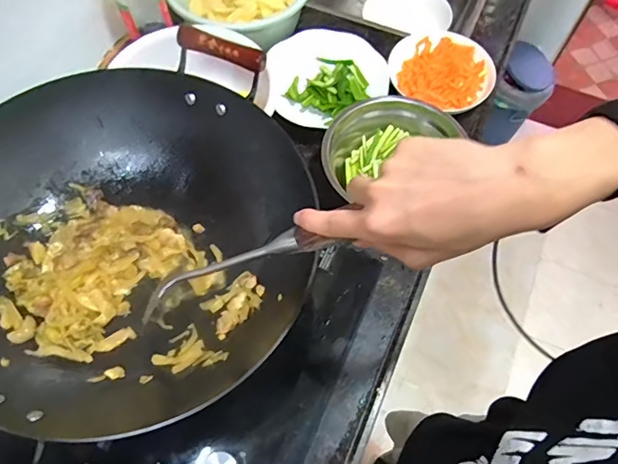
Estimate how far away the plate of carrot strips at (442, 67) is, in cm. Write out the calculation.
Endpoints: (390, 72), (496, 73)
True size ≈ 18.5 cm
Apparent size = √((496 - 390)² + (73 - 72)²) = 106 px
Focal length ≈ 440 px
Depth = focal length · true size / apparent size = 440 · 18.5 / 106 = 76.8 cm
